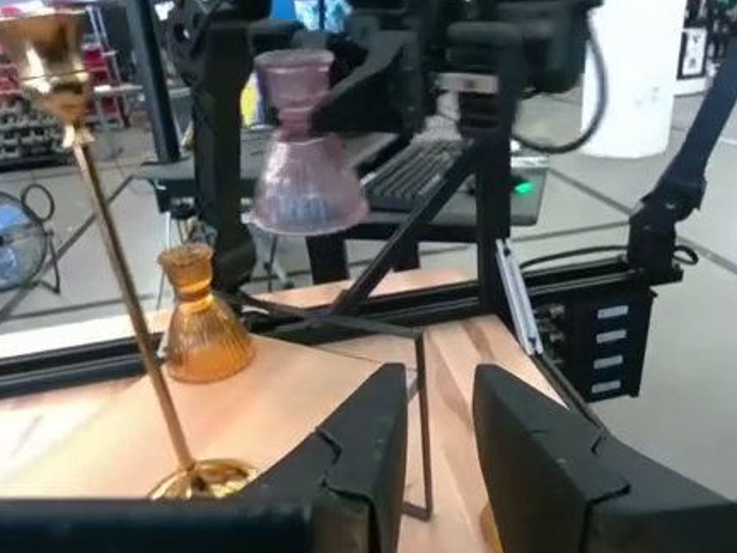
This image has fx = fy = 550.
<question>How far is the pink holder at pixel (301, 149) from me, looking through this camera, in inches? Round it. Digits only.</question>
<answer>12</answer>
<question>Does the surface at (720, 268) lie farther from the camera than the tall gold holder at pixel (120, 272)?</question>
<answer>yes</answer>
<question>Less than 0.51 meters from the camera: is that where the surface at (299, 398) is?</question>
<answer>yes</answer>
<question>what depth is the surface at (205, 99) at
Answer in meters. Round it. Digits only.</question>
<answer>0.55</answer>
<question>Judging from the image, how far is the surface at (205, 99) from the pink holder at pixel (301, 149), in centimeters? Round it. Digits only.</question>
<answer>29</answer>
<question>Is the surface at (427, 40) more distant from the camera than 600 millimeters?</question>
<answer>no</answer>
